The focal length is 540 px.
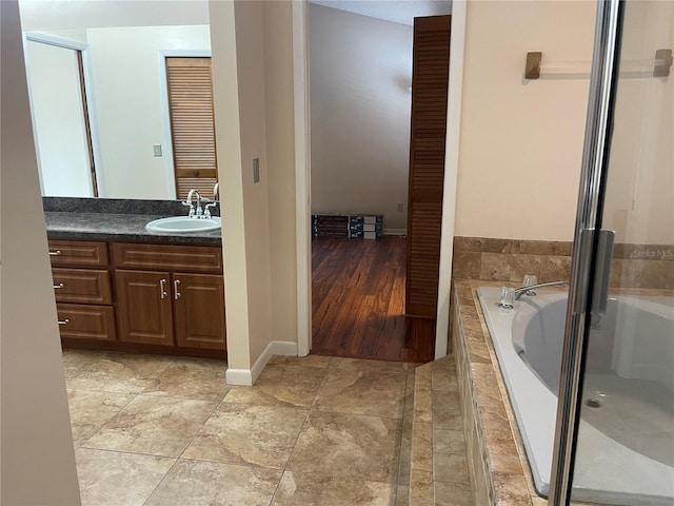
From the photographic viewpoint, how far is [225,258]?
271cm

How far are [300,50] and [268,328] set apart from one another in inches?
61.5

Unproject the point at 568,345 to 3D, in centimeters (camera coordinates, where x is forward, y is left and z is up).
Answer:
(98, -42, -17)

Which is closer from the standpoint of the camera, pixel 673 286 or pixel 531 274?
pixel 673 286

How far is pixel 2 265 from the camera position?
3.12ft

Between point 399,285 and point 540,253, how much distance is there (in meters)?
2.00

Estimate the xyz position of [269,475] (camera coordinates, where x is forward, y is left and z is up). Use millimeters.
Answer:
(2154, 273, -896)

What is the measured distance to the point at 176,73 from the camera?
3.25 metres

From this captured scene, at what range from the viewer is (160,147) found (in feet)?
11.1

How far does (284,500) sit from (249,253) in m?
1.21

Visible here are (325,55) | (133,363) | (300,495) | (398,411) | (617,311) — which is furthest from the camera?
(325,55)

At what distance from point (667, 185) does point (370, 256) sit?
471cm

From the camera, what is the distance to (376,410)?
2619mm

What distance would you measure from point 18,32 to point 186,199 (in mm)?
2427

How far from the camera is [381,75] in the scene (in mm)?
6535

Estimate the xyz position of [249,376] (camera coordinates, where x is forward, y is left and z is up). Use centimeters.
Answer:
(286, 47, -66)

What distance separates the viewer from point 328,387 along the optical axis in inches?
112

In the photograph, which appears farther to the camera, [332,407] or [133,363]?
[133,363]

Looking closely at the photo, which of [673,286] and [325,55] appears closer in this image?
[673,286]

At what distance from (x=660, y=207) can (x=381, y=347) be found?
243 cm

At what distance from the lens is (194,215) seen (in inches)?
130

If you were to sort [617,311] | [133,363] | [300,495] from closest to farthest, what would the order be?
[617,311]
[300,495]
[133,363]

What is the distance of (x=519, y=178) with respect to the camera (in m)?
2.75
